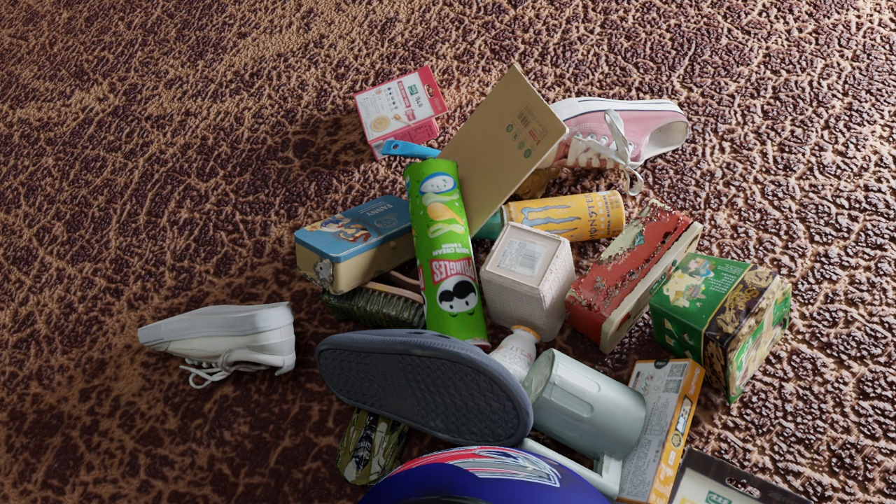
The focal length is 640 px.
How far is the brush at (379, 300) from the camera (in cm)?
79.8
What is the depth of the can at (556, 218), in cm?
79.0
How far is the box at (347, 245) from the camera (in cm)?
80.6
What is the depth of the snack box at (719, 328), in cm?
67.7
